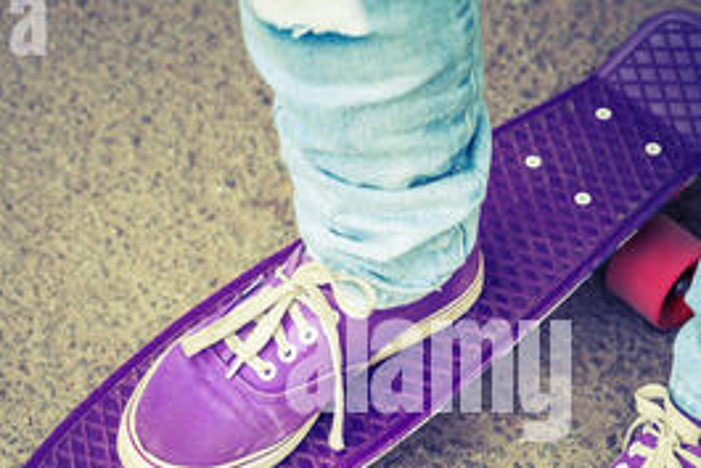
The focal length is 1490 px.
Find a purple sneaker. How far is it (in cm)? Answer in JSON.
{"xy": [268, 374], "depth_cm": 80.1}
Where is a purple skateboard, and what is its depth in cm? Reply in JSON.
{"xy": [530, 271], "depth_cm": 87.7}
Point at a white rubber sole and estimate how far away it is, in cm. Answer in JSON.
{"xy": [271, 456], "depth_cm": 81.6}
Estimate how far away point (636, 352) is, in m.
0.92
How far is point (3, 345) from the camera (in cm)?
94.3
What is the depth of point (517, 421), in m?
0.91
